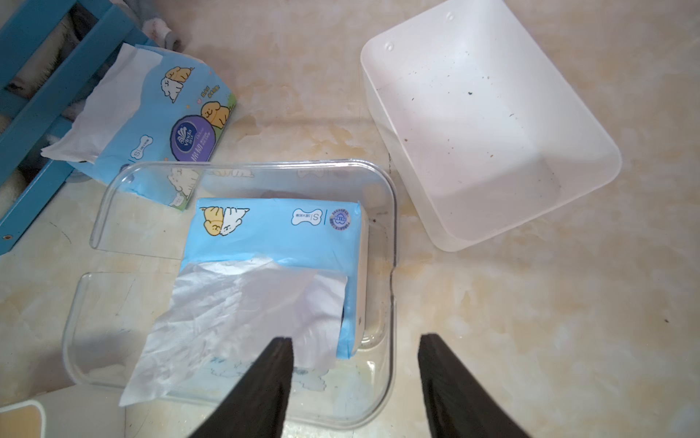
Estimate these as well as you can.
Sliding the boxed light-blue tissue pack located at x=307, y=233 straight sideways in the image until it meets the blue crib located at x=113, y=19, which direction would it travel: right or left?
left
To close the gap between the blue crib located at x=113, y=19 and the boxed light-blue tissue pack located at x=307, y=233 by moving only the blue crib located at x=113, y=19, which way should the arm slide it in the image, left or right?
right
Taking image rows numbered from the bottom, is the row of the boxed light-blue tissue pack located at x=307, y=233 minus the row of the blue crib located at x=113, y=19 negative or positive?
negative
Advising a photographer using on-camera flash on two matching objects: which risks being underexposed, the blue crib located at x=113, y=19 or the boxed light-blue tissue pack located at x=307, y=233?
the blue crib
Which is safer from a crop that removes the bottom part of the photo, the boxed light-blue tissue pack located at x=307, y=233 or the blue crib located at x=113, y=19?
the blue crib
